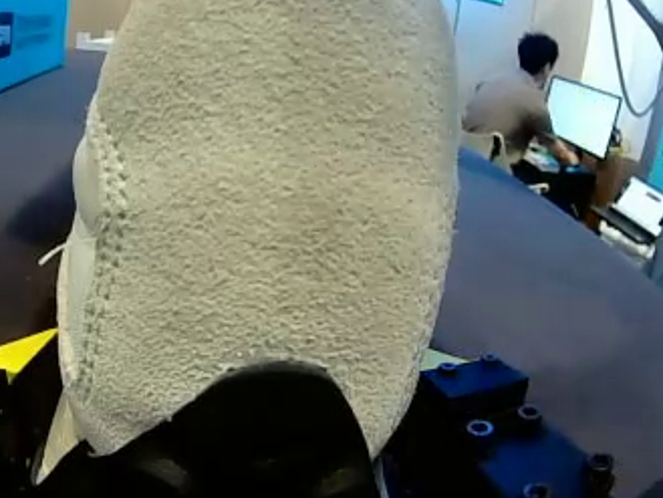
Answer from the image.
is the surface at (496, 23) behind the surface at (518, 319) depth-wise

Yes

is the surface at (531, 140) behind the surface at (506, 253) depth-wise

Yes

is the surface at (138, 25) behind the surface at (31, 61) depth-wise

No

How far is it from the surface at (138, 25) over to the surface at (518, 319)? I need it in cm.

I get 22.7 cm.

